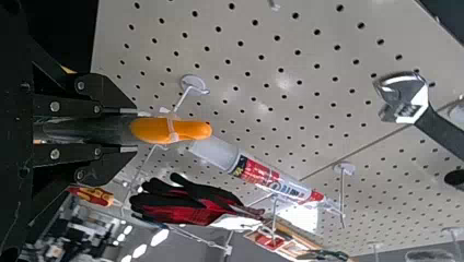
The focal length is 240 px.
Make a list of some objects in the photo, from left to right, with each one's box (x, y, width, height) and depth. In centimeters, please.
- red and black glove: [130, 174, 134, 52], 37.9 cm
- metal pegboard hook: [173, 74, 37, 38], 31.9 cm
- red and white tube: [189, 136, 150, 78], 27.4 cm
- metal pegboard hook: [333, 162, 23, 66], 39.6 cm
- metal pegboard hook: [368, 241, 14, 21], 62.1 cm

